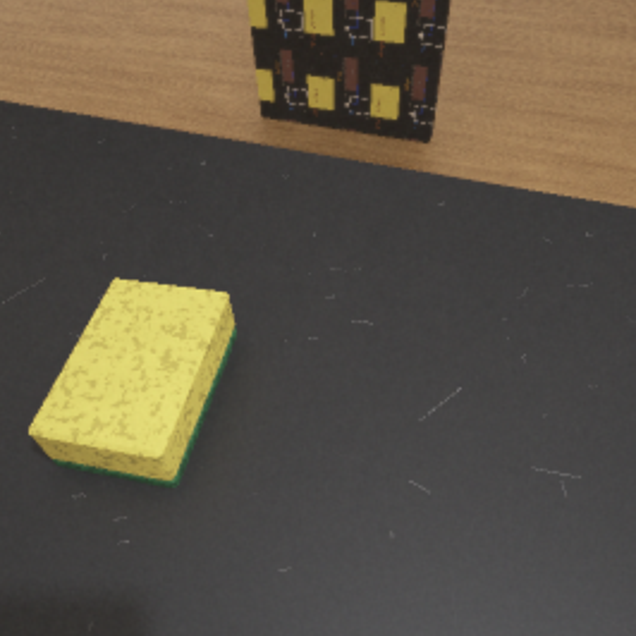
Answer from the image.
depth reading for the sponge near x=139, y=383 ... 23.9 cm
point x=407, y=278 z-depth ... 31.8 cm
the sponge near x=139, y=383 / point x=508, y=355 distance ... 17.2 cm
